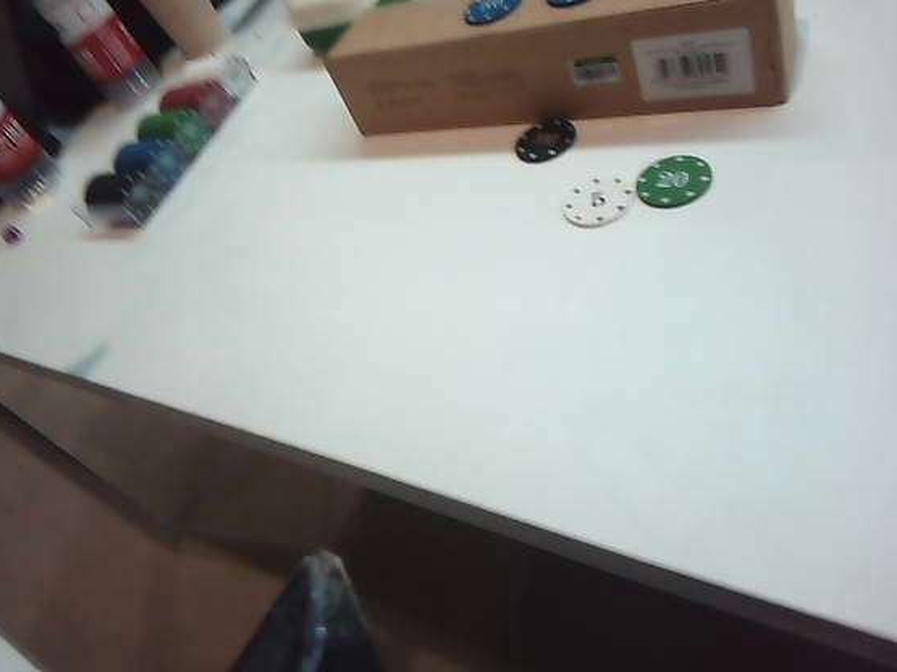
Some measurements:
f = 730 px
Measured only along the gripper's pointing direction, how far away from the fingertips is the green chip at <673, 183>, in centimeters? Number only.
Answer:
30.4
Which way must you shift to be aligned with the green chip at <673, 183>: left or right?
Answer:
right
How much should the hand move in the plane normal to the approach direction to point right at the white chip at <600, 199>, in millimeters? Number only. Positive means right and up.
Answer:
(120, -93)
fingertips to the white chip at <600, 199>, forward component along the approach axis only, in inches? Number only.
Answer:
12.4
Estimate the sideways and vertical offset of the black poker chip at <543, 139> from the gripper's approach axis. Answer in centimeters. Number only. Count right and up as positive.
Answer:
(9.9, -8.5)
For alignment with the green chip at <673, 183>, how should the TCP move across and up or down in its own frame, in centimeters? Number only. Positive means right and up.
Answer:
(15.4, -7.9)
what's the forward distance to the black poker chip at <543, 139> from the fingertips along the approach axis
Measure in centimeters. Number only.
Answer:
38.5
